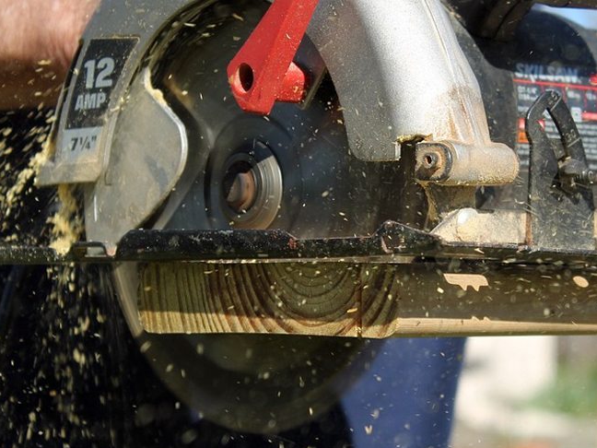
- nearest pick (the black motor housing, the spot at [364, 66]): the spot at [364, 66]
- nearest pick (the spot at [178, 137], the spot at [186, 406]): the spot at [178, 137]
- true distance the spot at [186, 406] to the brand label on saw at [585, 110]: 9.0 inches
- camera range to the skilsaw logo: 27.1 inches
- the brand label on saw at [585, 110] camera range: 27.4 inches
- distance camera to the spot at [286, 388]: 29.9 inches
